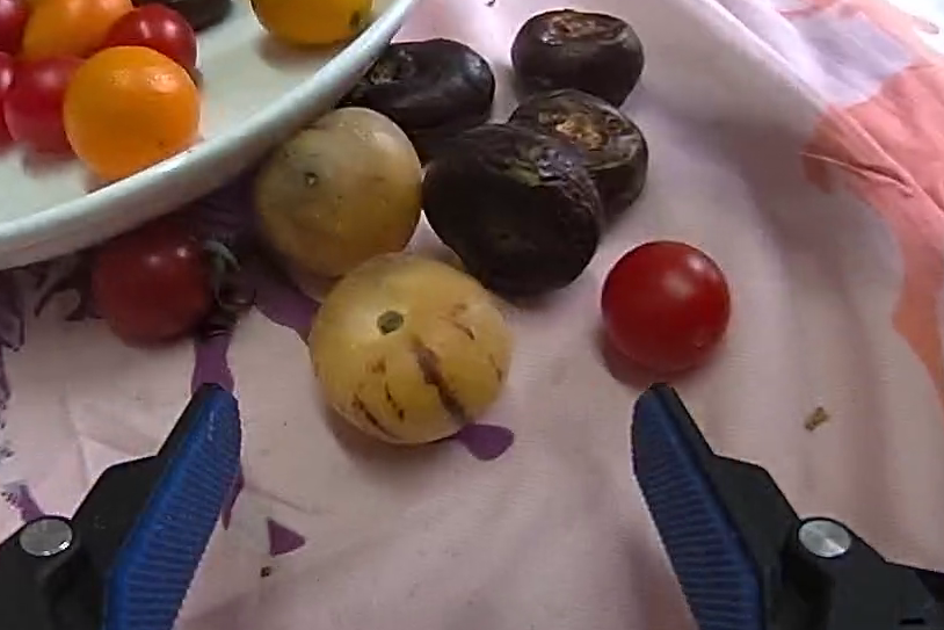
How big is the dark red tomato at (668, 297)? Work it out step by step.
Physical span ≈ 2.8 cm
Opposite edges: (636, 363), (694, 247)
Apparent span = √((694 − 636)² + (363 − 247)²) = 130 px
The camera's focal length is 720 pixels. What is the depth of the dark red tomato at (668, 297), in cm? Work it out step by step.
Depth = focal length × physical span / apparent span = 720 × 2.8 / 130 = 15.5 cm
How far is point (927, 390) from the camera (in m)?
0.139
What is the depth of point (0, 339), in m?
0.165
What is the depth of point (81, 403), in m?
0.155
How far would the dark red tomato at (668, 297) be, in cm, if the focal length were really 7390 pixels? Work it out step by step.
Depth = focal length × physical span / apparent span = 7390 × 2.8 / 130 = 159.2 cm
